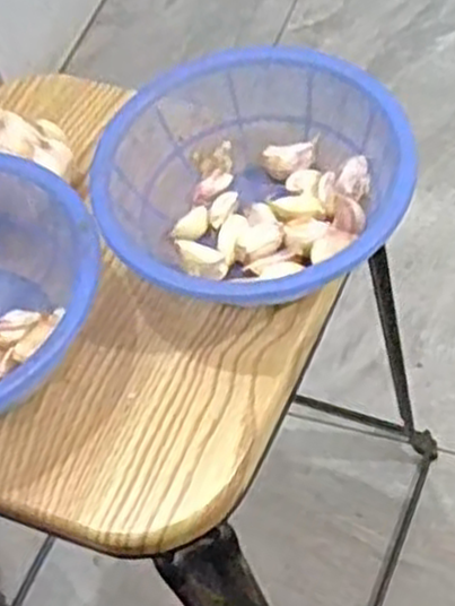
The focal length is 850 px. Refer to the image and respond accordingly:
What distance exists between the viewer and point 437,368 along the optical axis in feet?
2.975

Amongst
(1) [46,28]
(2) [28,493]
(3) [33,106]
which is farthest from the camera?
(1) [46,28]

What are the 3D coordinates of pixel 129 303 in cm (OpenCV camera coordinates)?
(-5.2, 0.1, 47.3)

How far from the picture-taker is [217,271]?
0.452 metres

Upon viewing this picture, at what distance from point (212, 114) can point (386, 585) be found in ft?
1.608

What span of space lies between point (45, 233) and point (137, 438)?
0.448 feet

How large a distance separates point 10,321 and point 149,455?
0.351 ft

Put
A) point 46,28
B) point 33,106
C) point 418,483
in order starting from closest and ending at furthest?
point 33,106, point 418,483, point 46,28

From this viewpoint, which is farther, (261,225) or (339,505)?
(339,505)

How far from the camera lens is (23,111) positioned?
57.3 cm

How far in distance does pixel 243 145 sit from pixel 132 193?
7.9cm

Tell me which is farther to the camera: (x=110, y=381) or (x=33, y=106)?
(x=33, y=106)

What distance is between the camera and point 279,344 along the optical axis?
0.444 meters

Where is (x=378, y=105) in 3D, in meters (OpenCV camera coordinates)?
(0.081, -0.103, 0.462)

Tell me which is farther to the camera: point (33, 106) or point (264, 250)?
point (33, 106)

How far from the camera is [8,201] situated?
49.1 centimetres

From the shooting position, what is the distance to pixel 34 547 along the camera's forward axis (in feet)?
2.814

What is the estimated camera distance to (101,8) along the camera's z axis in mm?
1347

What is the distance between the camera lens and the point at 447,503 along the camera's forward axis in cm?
83.1

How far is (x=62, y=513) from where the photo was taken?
411 mm

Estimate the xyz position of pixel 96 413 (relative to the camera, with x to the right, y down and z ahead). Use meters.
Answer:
(-0.066, 0.056, 0.439)

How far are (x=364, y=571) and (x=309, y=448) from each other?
0.148 metres

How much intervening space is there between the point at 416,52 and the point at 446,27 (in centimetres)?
6.9
